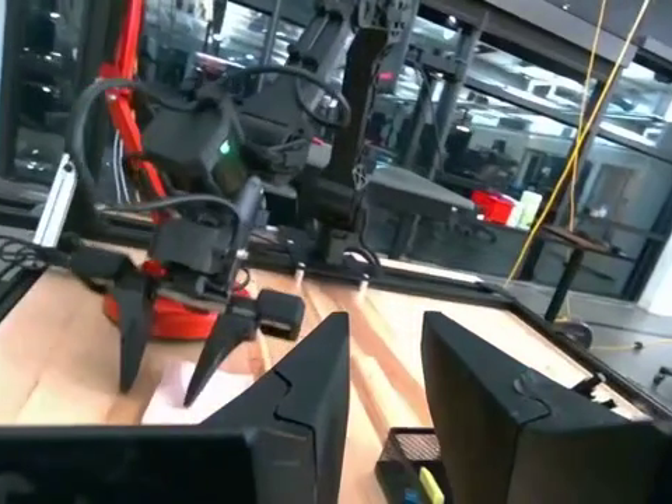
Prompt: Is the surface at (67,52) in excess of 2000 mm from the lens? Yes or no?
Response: yes

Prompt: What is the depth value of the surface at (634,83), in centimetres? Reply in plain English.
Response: Looking through the camera, the surface at (634,83) is about 426.7 cm away.

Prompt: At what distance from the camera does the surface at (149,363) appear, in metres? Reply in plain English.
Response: The surface at (149,363) lies at roughly 0.394 m from the camera.

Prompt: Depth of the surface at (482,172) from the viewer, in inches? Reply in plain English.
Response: Seen from the camera, the surface at (482,172) lies at a depth of 159.2 in.

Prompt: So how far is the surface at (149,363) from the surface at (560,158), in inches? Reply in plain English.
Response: The actual distance between the surface at (149,363) and the surface at (560,158) is close to 174.9 in.

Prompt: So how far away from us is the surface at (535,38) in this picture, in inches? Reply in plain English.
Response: In camera coordinates, the surface at (535,38) has a depth of 144.2 in.

